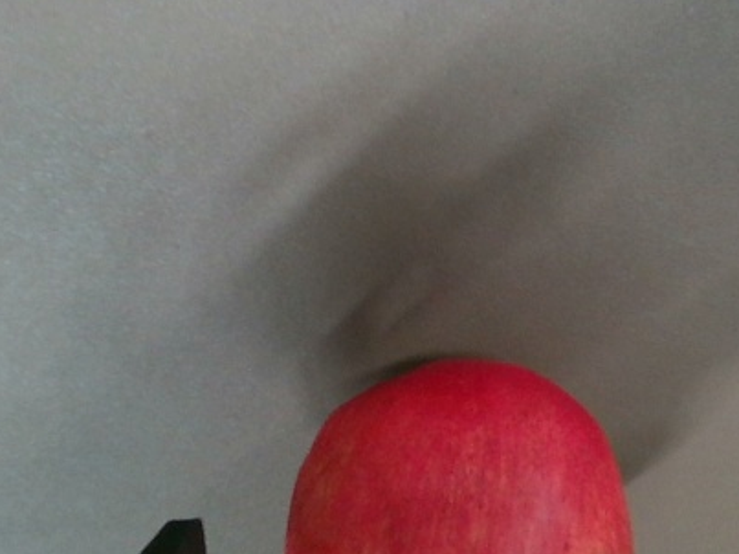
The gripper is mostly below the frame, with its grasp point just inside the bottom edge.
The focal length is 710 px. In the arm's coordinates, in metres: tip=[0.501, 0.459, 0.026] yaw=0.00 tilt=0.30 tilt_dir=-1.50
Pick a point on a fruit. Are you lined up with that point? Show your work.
Fruit: at (461, 520)
Going straight down, the gripper lands at: (418, 457)
Offset right in the picture ≈ 0.010 m
Offset up in the picture ≈ 0.027 m (as if seen from straight overhead; perspective puts the point's pixel below the landing spot)
Picture right, in the arm's axes = (cos(yaw), sin(yaw)) = (cos(0.00), sin(0.00)) = (1.000, 0.000)
Picture up, in the arm's axes = (-sin(yaw), cos(yaw)) = (0.000, 1.000)
Move = offset right * picture right + offset up * picture up = 0.010 * (1.000, 0.000) + 0.027 * (0.000, 1.000) = (0.010, 0.027) m
Goal = tip + move = (0.501, 0.459) + (0.010, 0.027) = (0.511, 0.486) m
Length of the move = sqrt(0.010^2 + 0.027^2) = 0.029 m
Lined up (within 0.02 m)? 0.029 >= 0.02, so no
